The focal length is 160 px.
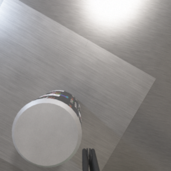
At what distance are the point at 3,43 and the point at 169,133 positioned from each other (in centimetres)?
32.1

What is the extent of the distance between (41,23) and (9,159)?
23.8cm

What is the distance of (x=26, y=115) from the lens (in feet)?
0.533

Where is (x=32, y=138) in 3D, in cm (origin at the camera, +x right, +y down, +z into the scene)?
(-5.4, 5.5, 16.4)

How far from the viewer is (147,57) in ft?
0.908

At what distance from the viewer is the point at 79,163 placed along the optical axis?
281mm

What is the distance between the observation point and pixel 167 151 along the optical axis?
28.7 centimetres

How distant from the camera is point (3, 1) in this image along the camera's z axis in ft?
0.853

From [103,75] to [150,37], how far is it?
10.0 centimetres

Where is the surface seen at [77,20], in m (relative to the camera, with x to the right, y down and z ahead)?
(-0.013, -0.108, 0.268)

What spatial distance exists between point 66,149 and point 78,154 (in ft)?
0.413

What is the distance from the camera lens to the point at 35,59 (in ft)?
0.878

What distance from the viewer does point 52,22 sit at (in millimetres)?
266

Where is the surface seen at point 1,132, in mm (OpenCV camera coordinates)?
(-144, 81, 271)

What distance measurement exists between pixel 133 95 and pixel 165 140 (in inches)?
3.84

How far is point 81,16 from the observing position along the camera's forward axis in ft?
0.879

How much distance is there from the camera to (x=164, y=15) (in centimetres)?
27.4
